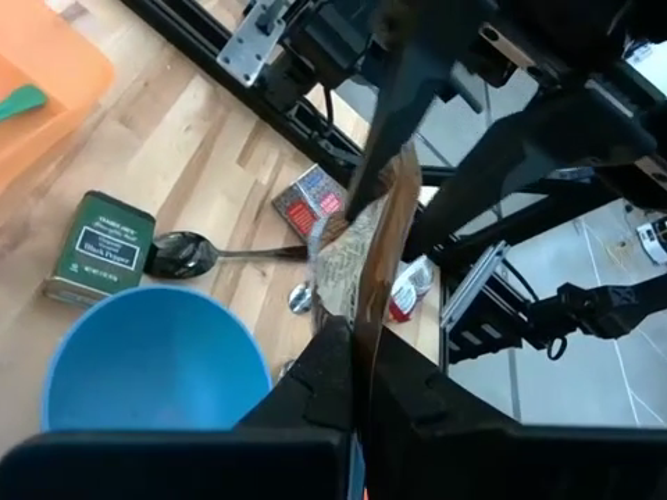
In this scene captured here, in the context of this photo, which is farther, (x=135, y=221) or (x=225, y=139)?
(x=225, y=139)

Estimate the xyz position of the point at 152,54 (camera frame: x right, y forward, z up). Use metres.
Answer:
(-0.200, 0.483, 0.215)

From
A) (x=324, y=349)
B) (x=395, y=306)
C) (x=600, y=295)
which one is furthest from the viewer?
(x=600, y=295)

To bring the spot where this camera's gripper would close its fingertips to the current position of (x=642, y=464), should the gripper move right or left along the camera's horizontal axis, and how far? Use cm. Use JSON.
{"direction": "right", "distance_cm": 2.2}

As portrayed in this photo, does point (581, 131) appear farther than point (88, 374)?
No

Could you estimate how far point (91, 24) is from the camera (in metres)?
0.440

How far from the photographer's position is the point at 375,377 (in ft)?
0.249

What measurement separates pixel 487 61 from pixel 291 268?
34.5 centimetres

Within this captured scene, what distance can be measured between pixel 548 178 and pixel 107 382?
21.19 inches

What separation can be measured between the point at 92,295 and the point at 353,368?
0.928 feet

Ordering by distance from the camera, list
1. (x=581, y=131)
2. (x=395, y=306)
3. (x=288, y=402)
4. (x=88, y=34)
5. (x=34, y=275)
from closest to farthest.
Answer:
(x=288, y=402), (x=581, y=131), (x=34, y=275), (x=88, y=34), (x=395, y=306)

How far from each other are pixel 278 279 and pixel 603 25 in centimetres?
37.2

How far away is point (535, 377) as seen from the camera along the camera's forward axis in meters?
2.617

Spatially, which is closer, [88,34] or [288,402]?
[288,402]

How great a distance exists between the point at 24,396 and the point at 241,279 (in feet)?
0.677

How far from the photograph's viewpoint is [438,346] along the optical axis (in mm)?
625

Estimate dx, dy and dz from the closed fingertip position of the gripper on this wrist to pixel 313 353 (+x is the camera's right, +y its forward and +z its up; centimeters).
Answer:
(-0.7, -2.8, 0.1)

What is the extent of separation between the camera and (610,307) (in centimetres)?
71.3

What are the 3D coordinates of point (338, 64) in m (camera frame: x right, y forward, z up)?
(0.004, 0.486, 0.199)

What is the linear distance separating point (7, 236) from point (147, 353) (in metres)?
0.131

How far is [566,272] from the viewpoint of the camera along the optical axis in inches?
147.41

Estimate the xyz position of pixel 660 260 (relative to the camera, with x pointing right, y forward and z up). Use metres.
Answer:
(2.863, 4.111, -0.093)

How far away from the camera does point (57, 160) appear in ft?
1.170

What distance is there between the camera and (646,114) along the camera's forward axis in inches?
6.27

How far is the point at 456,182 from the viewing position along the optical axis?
0.159m

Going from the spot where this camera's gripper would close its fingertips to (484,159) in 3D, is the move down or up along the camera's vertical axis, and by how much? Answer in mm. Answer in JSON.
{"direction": "up", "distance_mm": 51}

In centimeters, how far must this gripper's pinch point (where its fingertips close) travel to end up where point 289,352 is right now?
34.4
